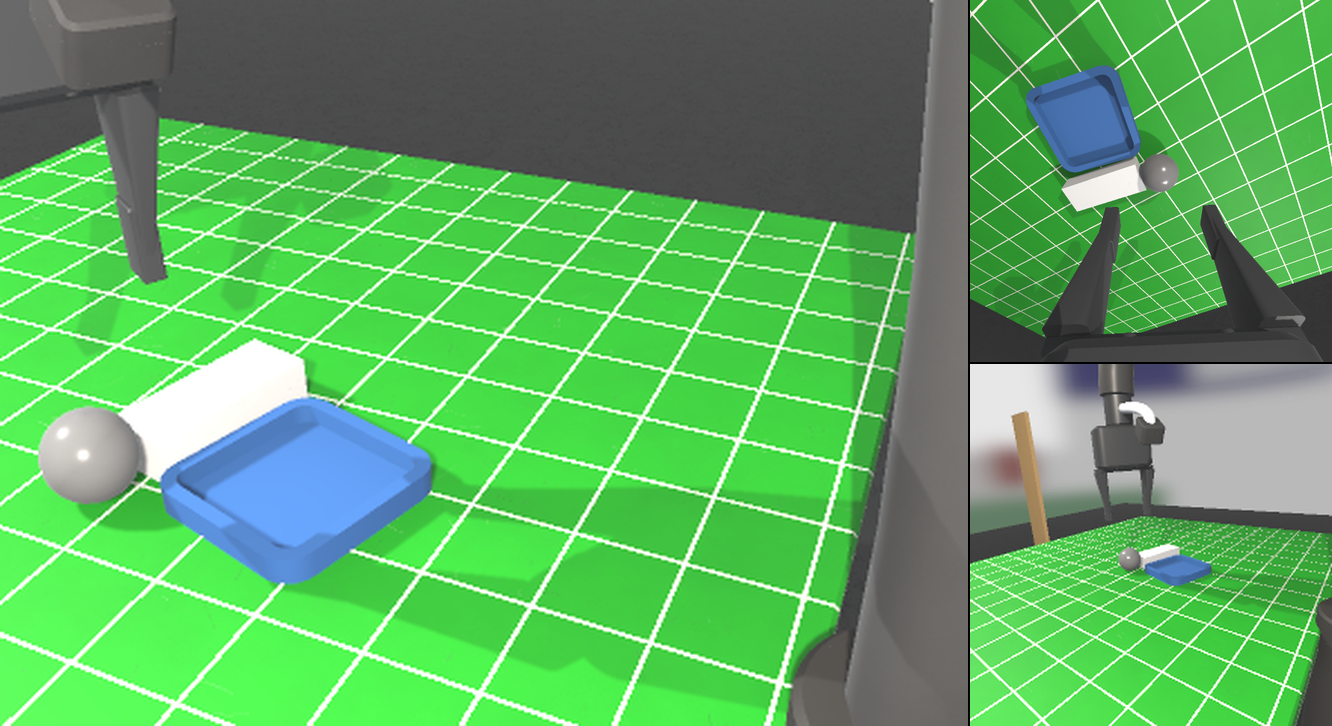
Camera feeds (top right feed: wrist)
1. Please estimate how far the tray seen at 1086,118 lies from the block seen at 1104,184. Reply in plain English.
A straight line from the tray seen at 1086,118 to the block seen at 1104,184 would be 74 mm long.
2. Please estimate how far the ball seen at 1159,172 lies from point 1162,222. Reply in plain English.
A straight line from the ball seen at 1159,172 to point 1162,222 would be 112 mm long.
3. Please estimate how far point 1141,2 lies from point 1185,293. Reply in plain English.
A straight line from point 1141,2 to point 1185,293 would be 429 mm long.
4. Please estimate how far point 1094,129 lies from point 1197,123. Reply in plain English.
A straight line from point 1094,129 to point 1197,123 would be 112 mm long.
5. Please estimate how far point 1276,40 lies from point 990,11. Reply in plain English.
A straight line from point 1276,40 to point 990,11 would be 251 mm long.
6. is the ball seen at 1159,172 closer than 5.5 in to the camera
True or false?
False.
